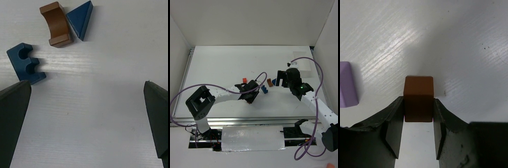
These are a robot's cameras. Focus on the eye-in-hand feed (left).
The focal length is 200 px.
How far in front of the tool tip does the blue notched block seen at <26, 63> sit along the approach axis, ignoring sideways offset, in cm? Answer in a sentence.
Along the tool axis, the blue notched block seen at <26, 63> sits beyond the tool tip by 10.1 centimetres.
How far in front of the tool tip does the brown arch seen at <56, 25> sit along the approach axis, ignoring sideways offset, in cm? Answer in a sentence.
Along the tool axis, the brown arch seen at <56, 25> sits beyond the tool tip by 15.4 centimetres.
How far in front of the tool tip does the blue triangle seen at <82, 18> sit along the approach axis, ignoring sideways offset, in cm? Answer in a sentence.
Along the tool axis, the blue triangle seen at <82, 18> sits beyond the tool tip by 14.4 centimetres.
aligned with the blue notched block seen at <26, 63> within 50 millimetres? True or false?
False.
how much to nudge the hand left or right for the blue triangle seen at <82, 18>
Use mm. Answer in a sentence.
The side offset from the fingertips to the blue triangle seen at <82, 18> works out to 11 millimetres left.
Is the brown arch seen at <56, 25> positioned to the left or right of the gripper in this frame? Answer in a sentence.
The brown arch seen at <56, 25> is positioned to the gripper's left.
